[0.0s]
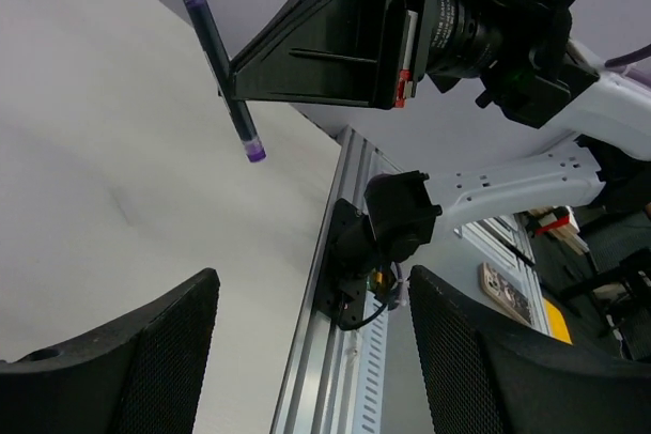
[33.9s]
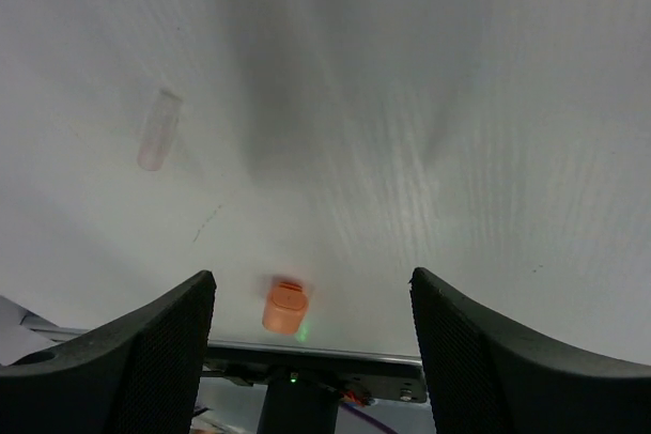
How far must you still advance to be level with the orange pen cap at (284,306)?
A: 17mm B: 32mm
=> B: 32mm
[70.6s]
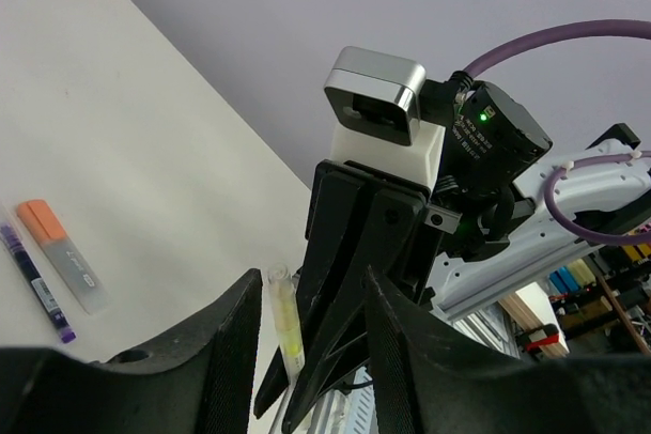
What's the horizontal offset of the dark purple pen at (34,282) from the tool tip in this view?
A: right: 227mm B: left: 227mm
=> B: left: 227mm
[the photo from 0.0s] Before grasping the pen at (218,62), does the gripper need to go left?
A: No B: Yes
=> B: Yes
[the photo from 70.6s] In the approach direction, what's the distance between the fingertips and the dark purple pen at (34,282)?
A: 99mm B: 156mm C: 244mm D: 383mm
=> A: 99mm
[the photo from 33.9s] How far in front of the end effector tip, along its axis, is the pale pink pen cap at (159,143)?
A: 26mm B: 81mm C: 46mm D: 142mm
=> C: 46mm
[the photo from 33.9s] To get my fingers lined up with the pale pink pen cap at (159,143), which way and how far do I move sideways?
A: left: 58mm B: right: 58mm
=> A: left: 58mm
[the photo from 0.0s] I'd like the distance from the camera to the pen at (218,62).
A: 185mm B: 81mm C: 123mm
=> A: 185mm
